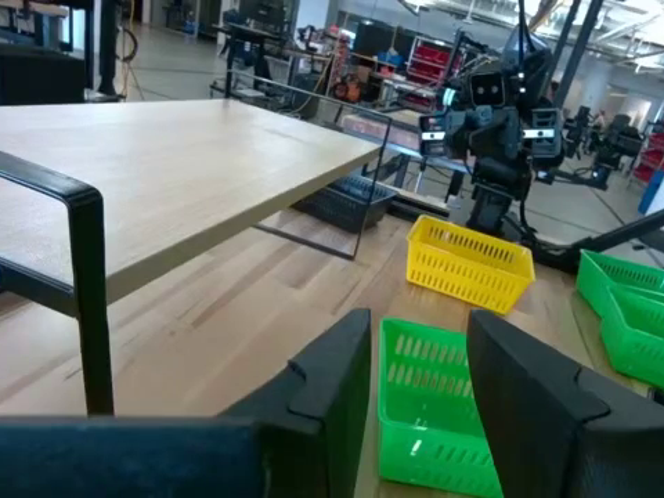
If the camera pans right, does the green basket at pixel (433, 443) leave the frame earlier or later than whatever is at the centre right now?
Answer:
Later
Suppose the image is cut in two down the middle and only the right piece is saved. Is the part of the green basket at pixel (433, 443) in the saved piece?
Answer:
Yes
